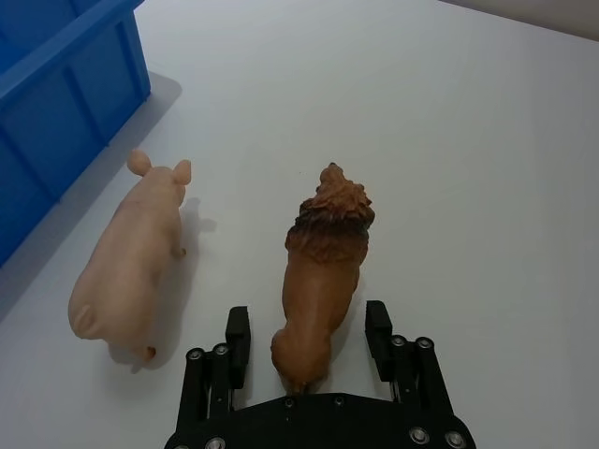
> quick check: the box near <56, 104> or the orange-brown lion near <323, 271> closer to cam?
The orange-brown lion
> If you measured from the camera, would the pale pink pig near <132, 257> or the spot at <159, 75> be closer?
The pale pink pig near <132, 257>
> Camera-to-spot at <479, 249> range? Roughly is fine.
223 mm
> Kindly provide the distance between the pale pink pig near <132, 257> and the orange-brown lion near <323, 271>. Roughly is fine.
75 mm
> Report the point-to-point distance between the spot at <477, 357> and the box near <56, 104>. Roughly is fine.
246 mm
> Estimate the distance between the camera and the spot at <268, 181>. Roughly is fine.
236 mm
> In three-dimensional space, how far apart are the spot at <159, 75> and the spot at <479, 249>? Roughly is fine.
257 mm
